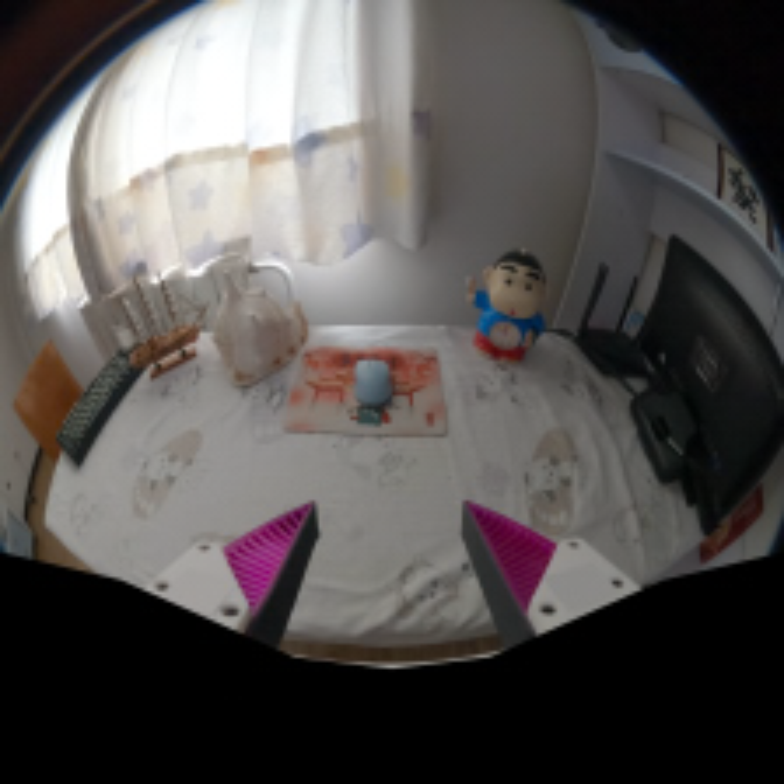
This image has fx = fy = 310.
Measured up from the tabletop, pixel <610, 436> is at 0.0cm.
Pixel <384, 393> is 1.7cm above the tabletop.
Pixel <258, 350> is 6.2cm above the tabletop.
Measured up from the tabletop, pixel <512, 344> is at 4.6cm.
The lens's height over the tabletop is 39.0cm.
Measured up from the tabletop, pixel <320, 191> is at 27.7cm.
